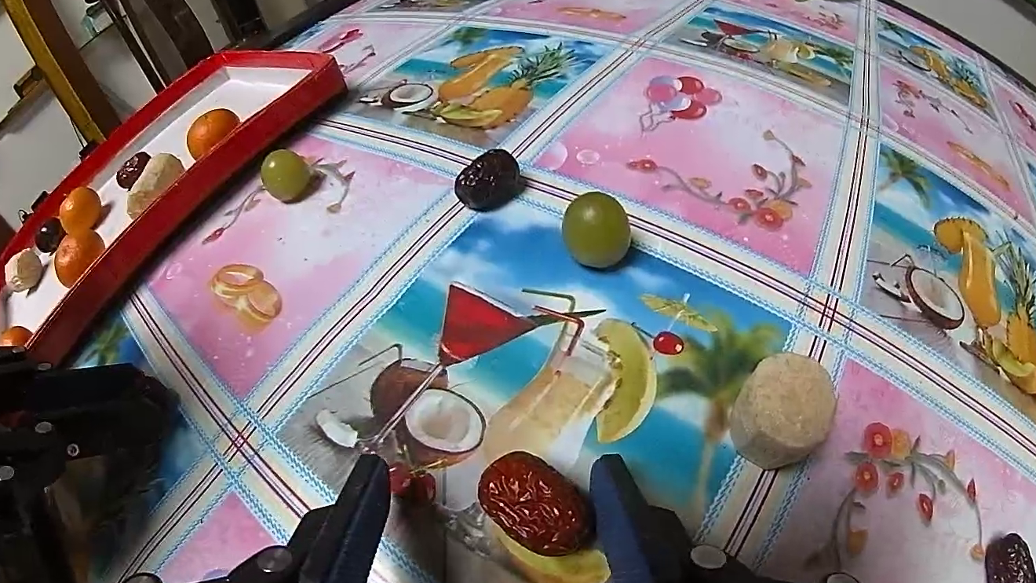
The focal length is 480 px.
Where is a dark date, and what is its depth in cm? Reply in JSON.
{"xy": [487, 181], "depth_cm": 18.0}
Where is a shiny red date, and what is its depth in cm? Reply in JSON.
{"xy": [534, 503], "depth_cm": 11.2}
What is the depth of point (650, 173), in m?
0.187
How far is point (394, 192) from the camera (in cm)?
20.6
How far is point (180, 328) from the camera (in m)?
0.187
